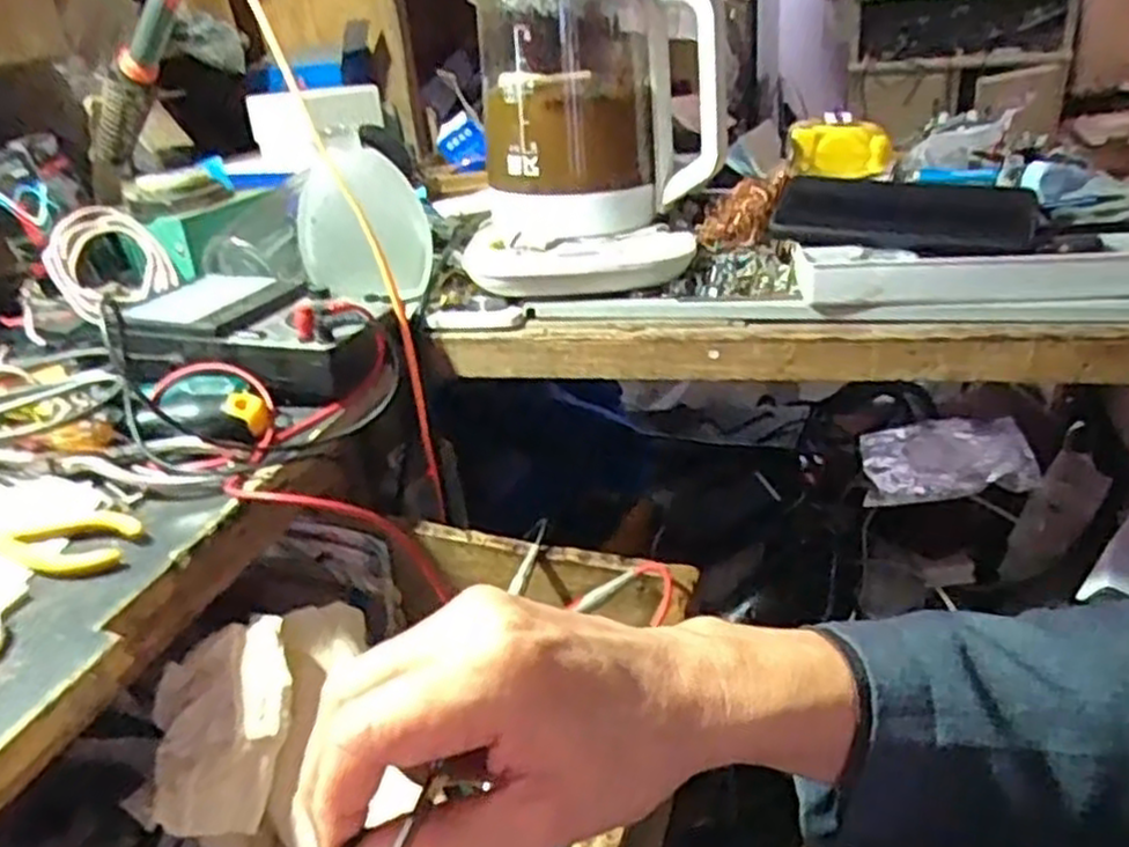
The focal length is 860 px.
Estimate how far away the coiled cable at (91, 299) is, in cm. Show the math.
Endpoints: (55, 286), (152, 234)
True span ~ 8.4 cm
Apparent span = sqrt((152 - 55)**2 + (286 - 234)**2) = 110 px
Distance = focal length * true span / apparent span = 860 * 8.4 / 110 = 65.7 cm
